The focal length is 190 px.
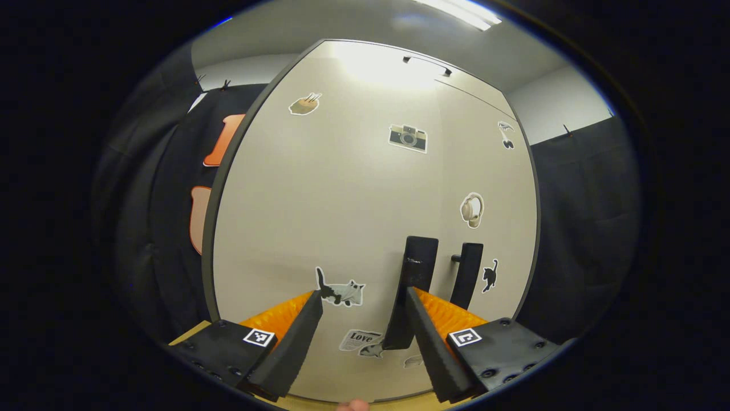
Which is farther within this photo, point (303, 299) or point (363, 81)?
point (363, 81)

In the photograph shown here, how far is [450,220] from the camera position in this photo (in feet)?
0.666

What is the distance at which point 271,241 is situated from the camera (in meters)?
0.171

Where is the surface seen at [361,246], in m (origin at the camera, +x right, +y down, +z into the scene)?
(-0.003, 0.045, 0.183)

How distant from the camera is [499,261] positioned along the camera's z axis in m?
0.204

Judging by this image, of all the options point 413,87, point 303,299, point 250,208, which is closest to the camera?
point 303,299

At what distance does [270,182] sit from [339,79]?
223mm

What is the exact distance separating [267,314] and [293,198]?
0.435 feet

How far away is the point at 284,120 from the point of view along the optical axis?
0.200 m

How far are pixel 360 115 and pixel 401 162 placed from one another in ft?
0.308

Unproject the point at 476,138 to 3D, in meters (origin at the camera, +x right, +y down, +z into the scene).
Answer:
(0.186, -0.130, 0.241)

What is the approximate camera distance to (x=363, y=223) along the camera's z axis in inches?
7.44

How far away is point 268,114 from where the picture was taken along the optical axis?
19.8 centimetres

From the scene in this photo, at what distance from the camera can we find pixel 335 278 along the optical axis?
0.172 m

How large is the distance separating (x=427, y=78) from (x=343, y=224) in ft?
1.156

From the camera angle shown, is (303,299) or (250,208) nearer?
(303,299)

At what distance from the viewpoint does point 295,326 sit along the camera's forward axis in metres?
0.081

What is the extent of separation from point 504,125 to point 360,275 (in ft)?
1.425

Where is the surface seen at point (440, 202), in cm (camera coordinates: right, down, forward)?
(9.2, -0.7, 20.6)

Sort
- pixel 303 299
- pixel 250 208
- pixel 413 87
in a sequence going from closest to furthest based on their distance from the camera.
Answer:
1. pixel 303 299
2. pixel 250 208
3. pixel 413 87

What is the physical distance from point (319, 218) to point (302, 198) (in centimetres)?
3.1

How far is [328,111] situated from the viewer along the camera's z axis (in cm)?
21.2
